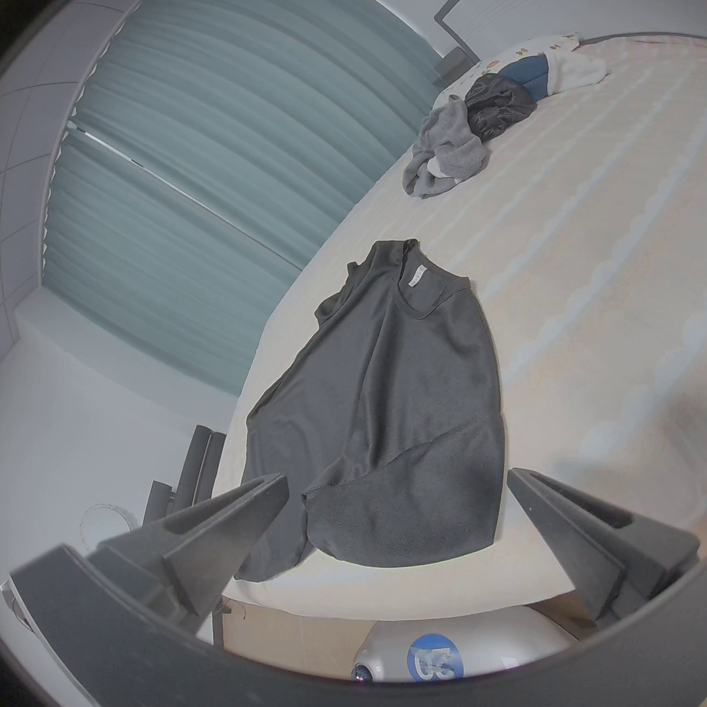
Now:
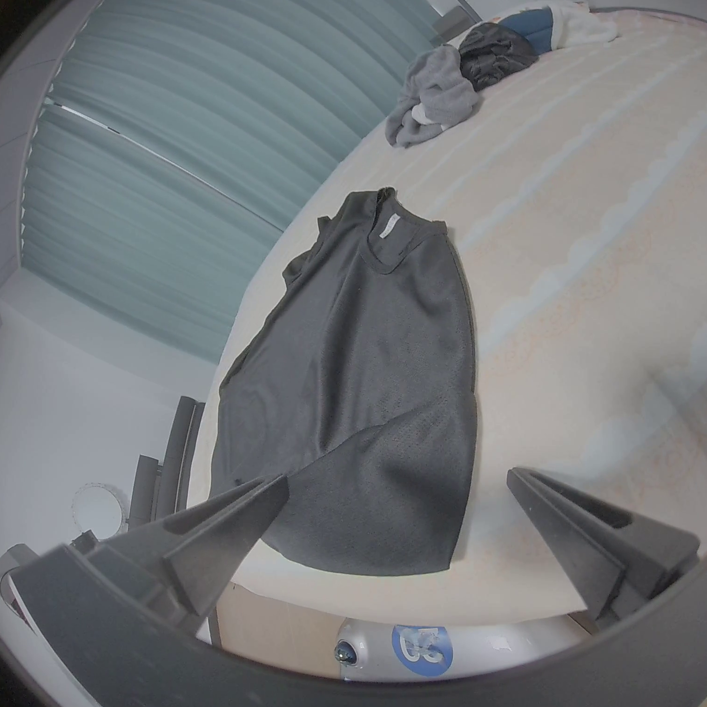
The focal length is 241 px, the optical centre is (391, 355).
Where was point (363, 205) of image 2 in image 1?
[390, 253]
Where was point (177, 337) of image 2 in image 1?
[194, 367]
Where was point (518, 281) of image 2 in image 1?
[529, 327]
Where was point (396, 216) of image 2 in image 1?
[423, 267]
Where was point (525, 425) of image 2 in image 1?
[540, 433]
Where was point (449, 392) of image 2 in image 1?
[482, 413]
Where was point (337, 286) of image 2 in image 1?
[372, 327]
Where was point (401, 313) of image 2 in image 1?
[436, 353]
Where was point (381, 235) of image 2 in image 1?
[410, 283]
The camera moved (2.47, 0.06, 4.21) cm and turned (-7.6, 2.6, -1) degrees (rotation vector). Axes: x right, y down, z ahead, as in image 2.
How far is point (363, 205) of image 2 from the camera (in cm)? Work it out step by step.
Same point in image 1: (390, 253)
Lens distortion: too large to triangulate
Depth by eye: about 31.8 cm
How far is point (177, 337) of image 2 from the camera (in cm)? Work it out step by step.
Same point in image 1: (194, 367)
Lens distortion: too large to triangulate
Depth by eye: about 185.6 cm
